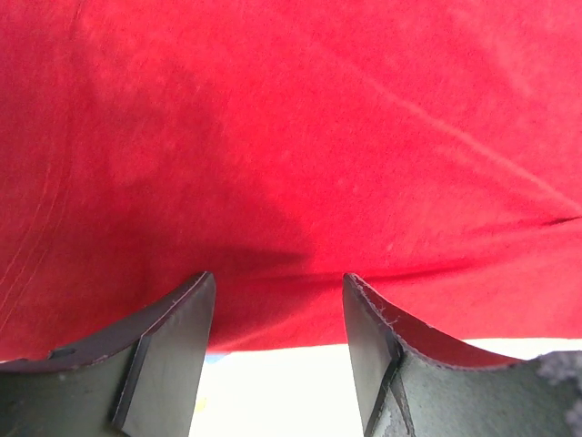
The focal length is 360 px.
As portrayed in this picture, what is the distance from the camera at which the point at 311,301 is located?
0.177 metres

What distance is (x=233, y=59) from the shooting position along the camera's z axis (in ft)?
0.428

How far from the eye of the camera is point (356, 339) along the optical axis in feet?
0.382

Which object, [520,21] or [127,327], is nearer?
[127,327]

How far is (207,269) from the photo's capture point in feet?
0.492

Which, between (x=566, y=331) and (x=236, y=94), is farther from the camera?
(x=566, y=331)

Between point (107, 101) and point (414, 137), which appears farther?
point (414, 137)

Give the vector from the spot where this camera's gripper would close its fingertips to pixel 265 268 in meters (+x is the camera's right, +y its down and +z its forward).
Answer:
(-0.006, -0.003, 0.016)

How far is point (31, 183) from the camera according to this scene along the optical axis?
0.359ft

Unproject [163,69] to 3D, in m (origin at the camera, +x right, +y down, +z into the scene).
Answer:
(-0.047, -0.053, 0.123)

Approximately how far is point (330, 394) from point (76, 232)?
0.169m

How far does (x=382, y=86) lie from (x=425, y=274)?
111mm

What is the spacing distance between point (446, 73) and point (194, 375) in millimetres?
173

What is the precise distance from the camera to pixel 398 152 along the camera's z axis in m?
0.174

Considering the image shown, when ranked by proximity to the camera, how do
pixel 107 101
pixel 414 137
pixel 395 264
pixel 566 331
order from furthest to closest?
pixel 566 331 → pixel 395 264 → pixel 414 137 → pixel 107 101

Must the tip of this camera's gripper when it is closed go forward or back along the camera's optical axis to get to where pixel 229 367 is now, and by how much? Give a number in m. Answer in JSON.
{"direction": "forward", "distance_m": 0.027}

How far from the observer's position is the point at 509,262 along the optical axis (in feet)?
0.773

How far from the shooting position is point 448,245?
0.697 feet

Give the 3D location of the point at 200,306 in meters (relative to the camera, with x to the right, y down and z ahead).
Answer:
(-0.034, 0.030, 0.125)

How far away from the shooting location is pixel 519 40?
0.610 ft

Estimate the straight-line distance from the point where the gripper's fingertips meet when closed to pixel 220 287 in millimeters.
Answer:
28

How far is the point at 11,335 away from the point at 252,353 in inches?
3.92

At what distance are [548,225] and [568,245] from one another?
0.113ft

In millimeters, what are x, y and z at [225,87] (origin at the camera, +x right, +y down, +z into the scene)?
(-27, -50, 133)

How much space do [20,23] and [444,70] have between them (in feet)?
0.549

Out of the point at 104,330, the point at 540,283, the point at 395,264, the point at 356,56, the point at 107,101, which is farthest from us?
the point at 540,283

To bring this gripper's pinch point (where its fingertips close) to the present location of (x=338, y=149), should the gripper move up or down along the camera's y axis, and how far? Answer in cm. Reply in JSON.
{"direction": "up", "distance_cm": 5.7}
